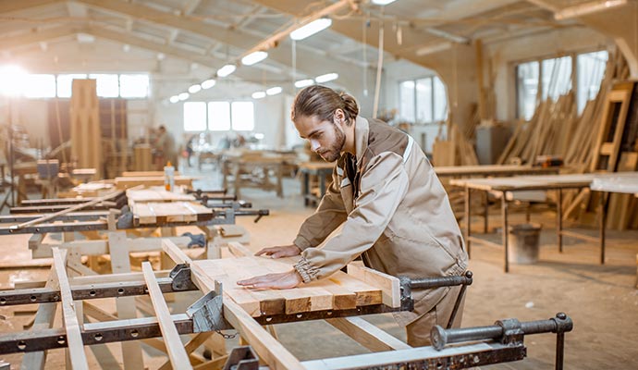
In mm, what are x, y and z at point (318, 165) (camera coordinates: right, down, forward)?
(-7, -303, 10211)

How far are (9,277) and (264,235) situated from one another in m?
3.22

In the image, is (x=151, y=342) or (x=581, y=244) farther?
(x=581, y=244)

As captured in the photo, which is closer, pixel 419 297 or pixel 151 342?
pixel 419 297

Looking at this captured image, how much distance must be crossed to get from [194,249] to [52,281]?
250cm

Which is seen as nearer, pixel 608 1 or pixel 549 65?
pixel 608 1

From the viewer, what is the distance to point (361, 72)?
1677cm

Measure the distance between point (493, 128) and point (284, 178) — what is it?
810cm

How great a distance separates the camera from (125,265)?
13.5 ft

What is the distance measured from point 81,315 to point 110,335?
1451mm

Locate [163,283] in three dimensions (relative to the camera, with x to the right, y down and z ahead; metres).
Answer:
(-0.53, 0.33, 2.26)

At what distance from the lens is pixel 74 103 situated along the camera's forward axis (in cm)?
1125

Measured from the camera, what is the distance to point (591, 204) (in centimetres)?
872

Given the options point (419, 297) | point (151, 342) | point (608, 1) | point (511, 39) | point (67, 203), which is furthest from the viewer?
point (511, 39)

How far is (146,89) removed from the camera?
2538 centimetres

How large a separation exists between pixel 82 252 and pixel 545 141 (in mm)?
8315

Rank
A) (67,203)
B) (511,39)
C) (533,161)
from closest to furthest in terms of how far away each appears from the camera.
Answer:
(67,203), (533,161), (511,39)

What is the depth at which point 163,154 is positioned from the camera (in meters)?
16.1

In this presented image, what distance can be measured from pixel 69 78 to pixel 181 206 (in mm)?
21586

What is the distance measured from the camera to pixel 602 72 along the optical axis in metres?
10.8

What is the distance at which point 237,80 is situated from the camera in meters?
27.1

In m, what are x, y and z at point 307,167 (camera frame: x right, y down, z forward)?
(-0.18, -0.27, 10.38)

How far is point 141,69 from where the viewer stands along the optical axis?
24.9 meters
